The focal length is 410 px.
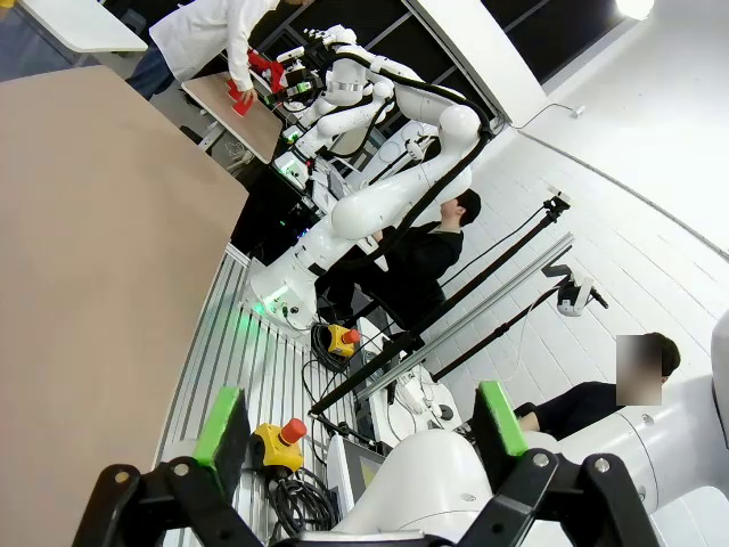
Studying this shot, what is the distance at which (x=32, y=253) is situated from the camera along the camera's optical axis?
400 millimetres

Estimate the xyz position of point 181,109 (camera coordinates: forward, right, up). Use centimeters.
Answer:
(299.2, -149.4, 140.6)

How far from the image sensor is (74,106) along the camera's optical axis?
0.655 m

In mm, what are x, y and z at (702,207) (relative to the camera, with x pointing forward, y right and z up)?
(1642, 1798, 385)

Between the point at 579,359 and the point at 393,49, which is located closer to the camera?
the point at 579,359

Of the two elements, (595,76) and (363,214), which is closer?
(363,214)

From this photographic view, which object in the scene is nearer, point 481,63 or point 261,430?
point 261,430

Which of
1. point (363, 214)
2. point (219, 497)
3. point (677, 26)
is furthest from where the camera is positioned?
point (677, 26)

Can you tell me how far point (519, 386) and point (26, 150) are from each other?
7.257ft

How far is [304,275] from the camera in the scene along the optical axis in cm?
103.8

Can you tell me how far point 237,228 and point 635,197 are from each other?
90.84 inches

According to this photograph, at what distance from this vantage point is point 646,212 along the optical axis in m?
1.953

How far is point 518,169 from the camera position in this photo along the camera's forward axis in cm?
316.6

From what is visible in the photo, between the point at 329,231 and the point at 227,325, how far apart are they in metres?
0.334

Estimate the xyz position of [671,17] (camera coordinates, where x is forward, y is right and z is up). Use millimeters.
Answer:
(2447, 2840, 2421)

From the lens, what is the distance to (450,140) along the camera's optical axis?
2.896 feet

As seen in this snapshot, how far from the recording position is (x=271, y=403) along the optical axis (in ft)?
2.717

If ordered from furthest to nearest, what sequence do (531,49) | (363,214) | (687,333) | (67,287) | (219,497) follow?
(531,49)
(687,333)
(363,214)
(67,287)
(219,497)

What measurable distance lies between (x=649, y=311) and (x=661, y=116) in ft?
4.995

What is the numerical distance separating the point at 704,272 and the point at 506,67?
2.685m

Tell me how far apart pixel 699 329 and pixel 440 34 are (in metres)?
3.181

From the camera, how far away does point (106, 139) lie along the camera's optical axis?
0.691m

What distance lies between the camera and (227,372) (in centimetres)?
78.5
